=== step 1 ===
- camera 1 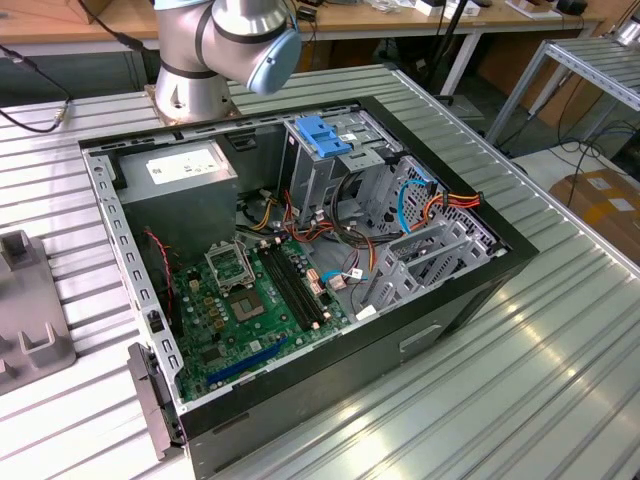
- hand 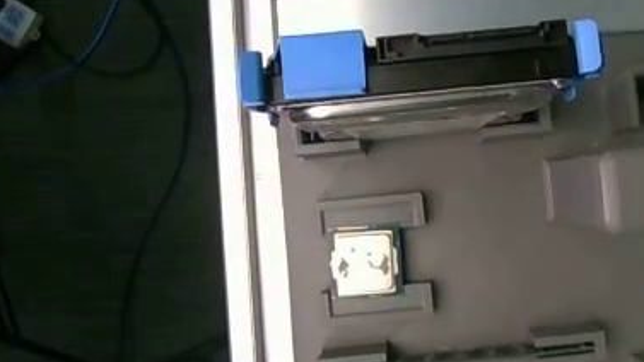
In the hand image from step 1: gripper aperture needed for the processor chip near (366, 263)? 3.6 centimetres
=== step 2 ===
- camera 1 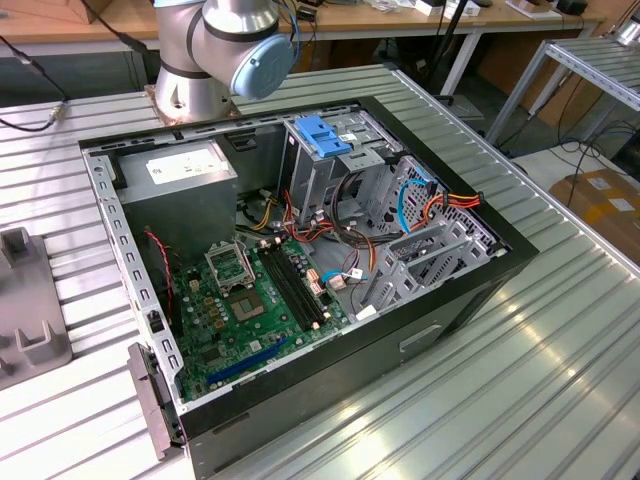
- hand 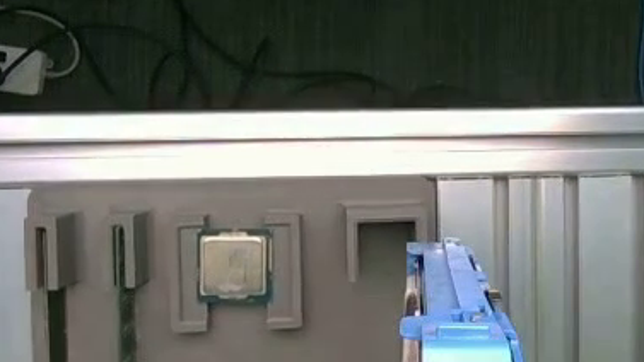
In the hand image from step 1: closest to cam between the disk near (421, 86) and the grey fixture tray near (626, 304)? the disk
